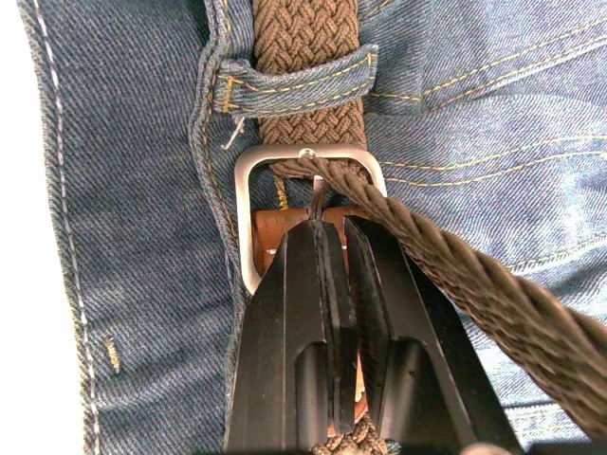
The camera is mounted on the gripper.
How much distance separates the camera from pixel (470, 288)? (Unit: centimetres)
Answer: ~6.7 cm
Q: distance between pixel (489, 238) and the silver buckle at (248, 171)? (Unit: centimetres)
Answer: ~7.7 cm
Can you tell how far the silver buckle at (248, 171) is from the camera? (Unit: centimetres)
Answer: ~9.9 cm
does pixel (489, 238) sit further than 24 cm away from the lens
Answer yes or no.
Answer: no
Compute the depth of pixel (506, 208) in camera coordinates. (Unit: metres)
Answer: ~0.121 m
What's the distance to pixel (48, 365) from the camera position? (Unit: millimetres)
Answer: ~90 mm
